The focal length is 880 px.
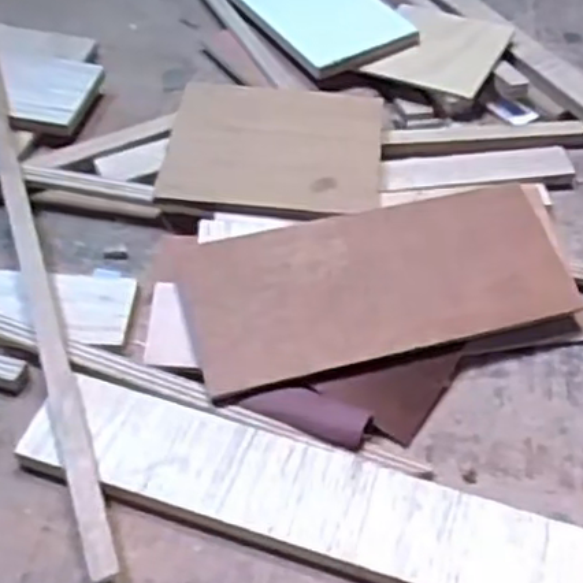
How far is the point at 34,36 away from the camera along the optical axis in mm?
1003

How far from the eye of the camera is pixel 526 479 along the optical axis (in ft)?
2.110

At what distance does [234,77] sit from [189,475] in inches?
20.20

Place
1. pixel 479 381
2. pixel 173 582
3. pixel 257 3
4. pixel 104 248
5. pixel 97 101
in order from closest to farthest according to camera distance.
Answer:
1. pixel 173 582
2. pixel 479 381
3. pixel 104 248
4. pixel 97 101
5. pixel 257 3

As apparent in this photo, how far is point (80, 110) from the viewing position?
91.8 cm

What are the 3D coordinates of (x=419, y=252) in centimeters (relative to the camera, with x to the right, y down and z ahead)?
(10.8, -3.3, 73.5)

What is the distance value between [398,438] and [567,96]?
468 mm

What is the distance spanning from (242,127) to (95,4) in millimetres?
386

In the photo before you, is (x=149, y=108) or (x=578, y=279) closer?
(x=578, y=279)

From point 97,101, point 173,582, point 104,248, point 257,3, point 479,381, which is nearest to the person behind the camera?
point 173,582

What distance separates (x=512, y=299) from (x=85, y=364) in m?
0.349

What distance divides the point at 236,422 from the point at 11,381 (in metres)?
0.179

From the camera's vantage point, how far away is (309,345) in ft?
2.218

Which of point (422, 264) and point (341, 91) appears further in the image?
point (341, 91)

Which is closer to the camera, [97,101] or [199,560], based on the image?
[199,560]

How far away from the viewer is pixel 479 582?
1.874 ft

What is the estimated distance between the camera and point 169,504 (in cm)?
60.9

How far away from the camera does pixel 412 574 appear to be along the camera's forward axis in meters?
0.576

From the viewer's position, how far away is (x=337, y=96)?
0.923m

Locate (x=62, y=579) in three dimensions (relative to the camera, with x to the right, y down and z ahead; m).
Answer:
(-0.148, 0.186, 0.589)

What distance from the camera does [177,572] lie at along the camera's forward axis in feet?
1.952

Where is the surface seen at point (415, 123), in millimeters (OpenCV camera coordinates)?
(133, -180, 929)

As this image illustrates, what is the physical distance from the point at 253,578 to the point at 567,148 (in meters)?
0.554
